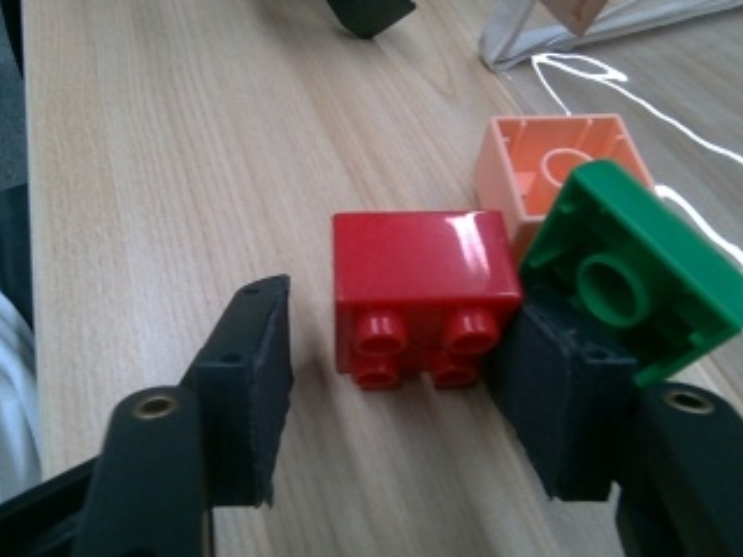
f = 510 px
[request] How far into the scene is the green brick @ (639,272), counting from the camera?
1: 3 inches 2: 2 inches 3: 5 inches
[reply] 1: 3 inches
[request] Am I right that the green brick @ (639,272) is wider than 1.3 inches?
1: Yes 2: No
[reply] 2: No
